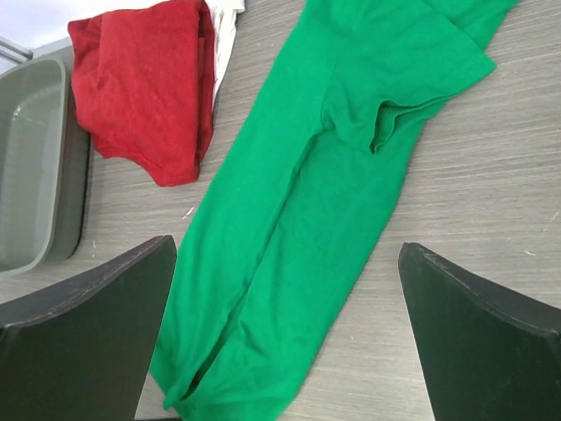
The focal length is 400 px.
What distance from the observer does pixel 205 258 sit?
498mm

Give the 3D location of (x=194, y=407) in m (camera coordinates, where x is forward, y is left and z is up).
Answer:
(0.472, 0.102, -0.234)

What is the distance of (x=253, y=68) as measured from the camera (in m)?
0.51

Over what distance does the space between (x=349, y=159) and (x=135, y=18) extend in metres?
0.34

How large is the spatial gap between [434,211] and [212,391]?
1.055 feet

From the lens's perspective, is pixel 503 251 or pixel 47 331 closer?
pixel 47 331

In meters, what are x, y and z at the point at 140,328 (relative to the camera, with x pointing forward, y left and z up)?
(0.118, 0.042, -0.035)

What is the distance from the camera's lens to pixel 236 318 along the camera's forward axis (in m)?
0.46

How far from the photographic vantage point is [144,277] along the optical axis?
0.397 ft

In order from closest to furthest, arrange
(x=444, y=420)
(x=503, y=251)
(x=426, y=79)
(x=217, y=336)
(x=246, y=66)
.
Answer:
(x=444, y=420) → (x=503, y=251) → (x=426, y=79) → (x=217, y=336) → (x=246, y=66)

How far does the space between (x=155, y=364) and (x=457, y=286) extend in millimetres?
490

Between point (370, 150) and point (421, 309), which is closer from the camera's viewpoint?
point (421, 309)

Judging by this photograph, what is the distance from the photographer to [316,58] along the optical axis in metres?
0.46

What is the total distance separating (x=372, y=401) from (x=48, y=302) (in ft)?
1.21

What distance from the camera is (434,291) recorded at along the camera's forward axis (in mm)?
112

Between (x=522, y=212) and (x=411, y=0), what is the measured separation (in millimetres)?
252

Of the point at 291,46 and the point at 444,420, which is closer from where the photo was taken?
the point at 444,420

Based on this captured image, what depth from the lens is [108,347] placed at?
3.88 inches

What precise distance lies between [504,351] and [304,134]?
39.7 cm

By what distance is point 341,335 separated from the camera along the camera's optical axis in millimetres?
407

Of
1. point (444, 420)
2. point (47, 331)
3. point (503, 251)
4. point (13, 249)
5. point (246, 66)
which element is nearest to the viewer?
point (47, 331)

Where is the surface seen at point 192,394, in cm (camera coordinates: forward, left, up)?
(47.4, 10.4, -21.9)

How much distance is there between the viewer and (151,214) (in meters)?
0.56
